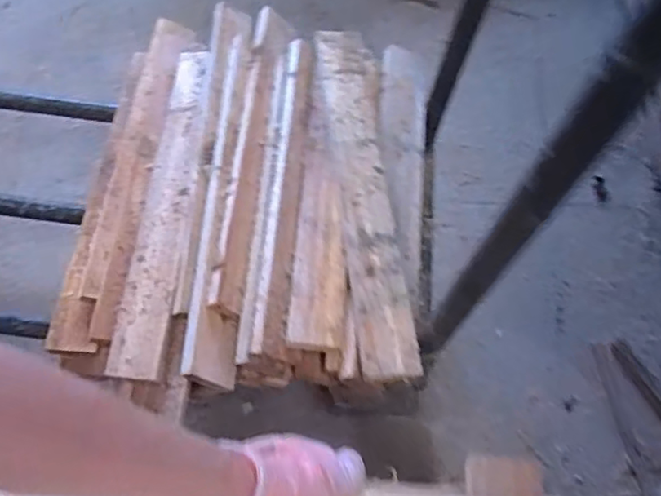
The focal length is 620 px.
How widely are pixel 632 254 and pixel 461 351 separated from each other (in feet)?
1.335

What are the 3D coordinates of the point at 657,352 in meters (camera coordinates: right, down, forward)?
(0.566, 0.181, 1.073)

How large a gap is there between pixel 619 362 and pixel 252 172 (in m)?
0.706

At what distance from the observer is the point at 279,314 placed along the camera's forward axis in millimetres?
709

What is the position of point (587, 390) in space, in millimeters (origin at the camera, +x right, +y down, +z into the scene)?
(424, 235, 1025)

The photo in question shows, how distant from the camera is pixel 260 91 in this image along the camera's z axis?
85.6 cm

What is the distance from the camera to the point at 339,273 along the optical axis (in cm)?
73.6

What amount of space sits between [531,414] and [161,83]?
0.773 meters

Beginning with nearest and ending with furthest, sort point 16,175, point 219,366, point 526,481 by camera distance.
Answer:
point 526,481
point 219,366
point 16,175

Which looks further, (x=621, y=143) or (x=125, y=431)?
(x=621, y=143)

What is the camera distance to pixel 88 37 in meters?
1.257

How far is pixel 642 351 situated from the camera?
1.067 m

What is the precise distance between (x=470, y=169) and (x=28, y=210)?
791 millimetres

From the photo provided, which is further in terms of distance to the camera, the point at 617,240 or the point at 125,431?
the point at 617,240

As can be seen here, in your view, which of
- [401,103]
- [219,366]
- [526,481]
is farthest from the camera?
[401,103]

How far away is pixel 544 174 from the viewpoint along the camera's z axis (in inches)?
15.90

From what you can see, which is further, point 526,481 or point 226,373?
point 226,373

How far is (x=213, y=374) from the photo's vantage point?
2.253ft

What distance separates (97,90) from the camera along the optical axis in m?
1.260

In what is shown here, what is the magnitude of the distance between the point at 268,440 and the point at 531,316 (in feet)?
2.518

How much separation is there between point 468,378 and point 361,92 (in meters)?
0.491

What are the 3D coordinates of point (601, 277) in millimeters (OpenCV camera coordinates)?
(494, 54, 1132)

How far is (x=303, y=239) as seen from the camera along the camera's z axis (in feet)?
2.482
